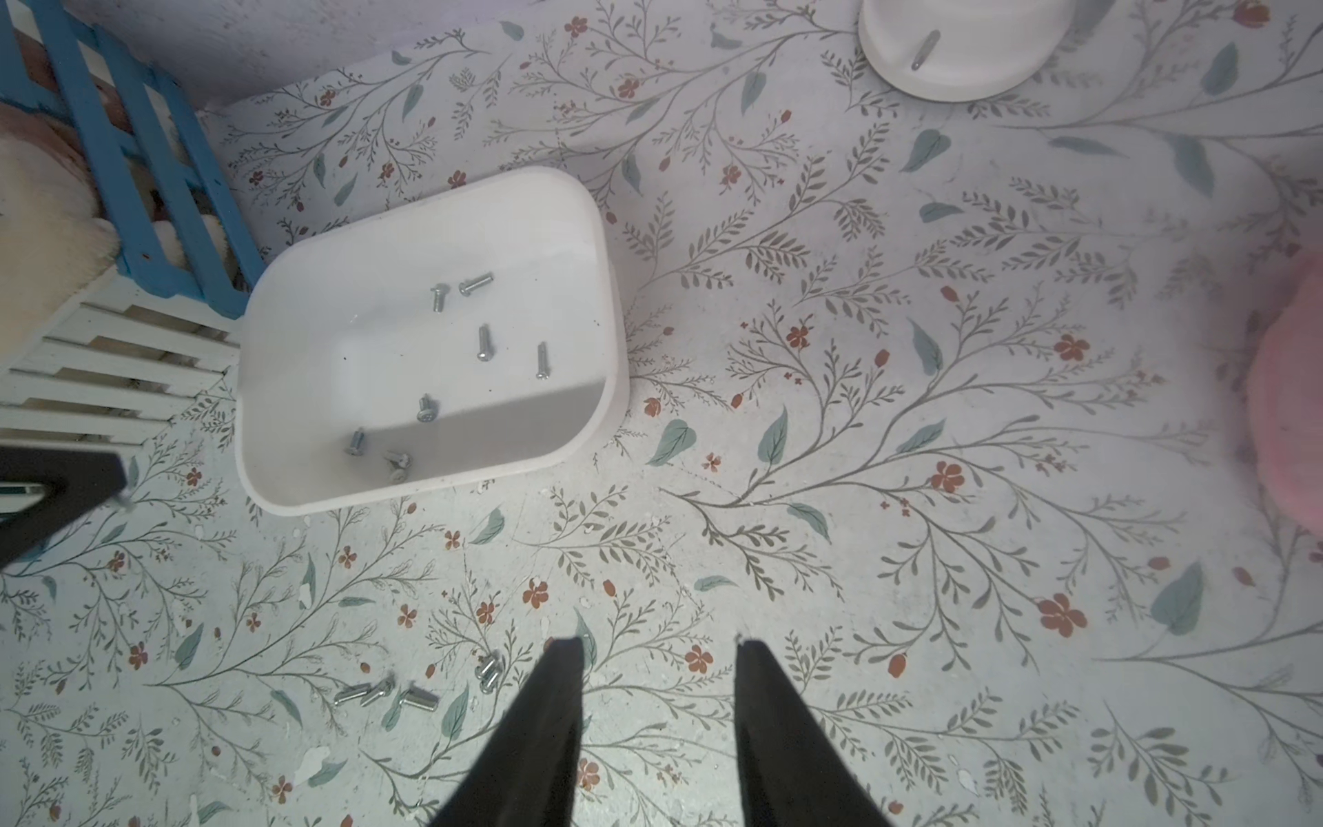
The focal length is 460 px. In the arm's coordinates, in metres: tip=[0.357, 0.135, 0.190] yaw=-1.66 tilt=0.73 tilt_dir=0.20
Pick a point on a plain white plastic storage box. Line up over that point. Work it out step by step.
Plain white plastic storage box: pixel (346, 351)
Going straight down, the gripper lands at: (735, 574)
Gap right in the picture ≈ -0.288 m
Gap up in the picture ≈ 0.143 m
Picture right, in the arm's axes = (cos(yaw), sin(yaw)) = (cos(-1.66), sin(-1.66)) = (-0.089, -0.996)
Picture up, in the arm's axes = (-sin(yaw), cos(yaw)) = (0.996, -0.089)
Move = gap right × picture right + gap up × picture up = -0.288 × (-0.089, -0.996) + 0.143 × (0.996, -0.089) = (0.168, 0.274) m
Target = tip + move = (0.357, 0.135) + (0.168, 0.274) = (0.525, 0.409) m
Length of the move = √(0.168² + 0.274²) = 0.321 m
Lined up before moving (within 0.02 m)? 0.321 ≥ 0.02, so no
